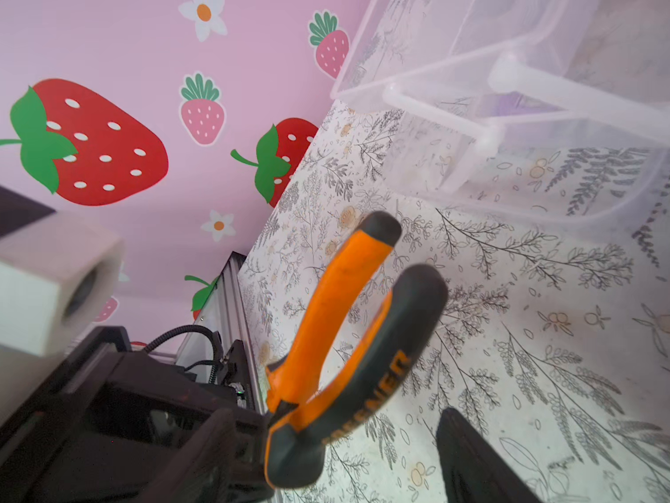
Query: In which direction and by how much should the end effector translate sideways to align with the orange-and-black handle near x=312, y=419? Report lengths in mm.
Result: left: 6 millimeters
